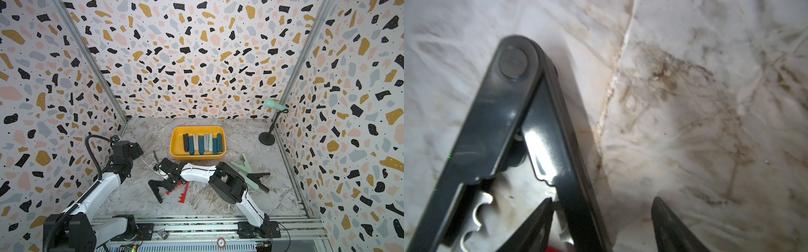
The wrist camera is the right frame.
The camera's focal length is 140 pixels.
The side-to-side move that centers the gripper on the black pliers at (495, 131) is 0.06 m to the left.
